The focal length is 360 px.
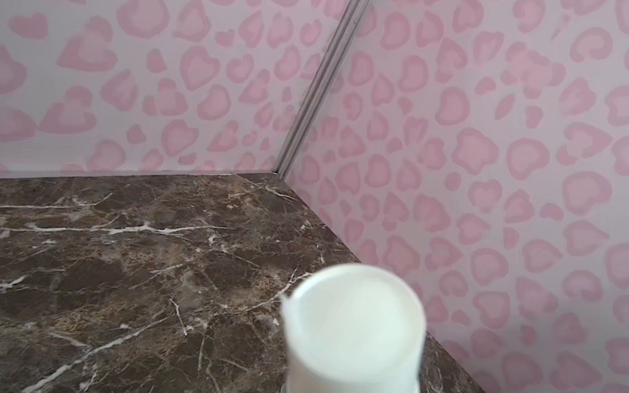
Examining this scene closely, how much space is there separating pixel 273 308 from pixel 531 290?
0.472 meters

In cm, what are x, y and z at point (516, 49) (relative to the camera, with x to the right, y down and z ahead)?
(37.1, -24.9, 62.5)

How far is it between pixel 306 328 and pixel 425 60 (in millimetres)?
764

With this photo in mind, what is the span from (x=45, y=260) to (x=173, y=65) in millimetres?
333

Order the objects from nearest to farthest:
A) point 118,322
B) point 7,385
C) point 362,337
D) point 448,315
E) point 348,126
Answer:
1. point 362,337
2. point 7,385
3. point 118,322
4. point 448,315
5. point 348,126

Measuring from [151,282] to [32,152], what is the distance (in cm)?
26.1

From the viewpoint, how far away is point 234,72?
2.313 feet

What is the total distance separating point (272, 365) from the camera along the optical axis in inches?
18.43

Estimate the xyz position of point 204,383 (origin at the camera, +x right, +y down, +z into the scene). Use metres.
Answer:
(-0.121, 0.198, 0.410)

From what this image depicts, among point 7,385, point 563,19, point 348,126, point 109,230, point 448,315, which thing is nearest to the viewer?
point 7,385

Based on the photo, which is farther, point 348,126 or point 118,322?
point 348,126

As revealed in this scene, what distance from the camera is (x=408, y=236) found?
77.1cm

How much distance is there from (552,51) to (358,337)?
2.366ft

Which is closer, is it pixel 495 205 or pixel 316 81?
pixel 495 205

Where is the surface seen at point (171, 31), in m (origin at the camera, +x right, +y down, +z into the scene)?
(-0.217, -0.238, 0.589)

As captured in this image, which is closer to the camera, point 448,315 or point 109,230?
point 109,230

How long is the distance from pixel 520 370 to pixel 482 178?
354mm

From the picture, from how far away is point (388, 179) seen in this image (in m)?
0.792

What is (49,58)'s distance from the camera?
1.673 ft

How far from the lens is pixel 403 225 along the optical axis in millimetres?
777

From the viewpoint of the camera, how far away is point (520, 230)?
0.634 metres

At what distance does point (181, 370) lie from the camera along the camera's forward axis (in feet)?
1.352

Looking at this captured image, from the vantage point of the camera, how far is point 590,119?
1.841ft
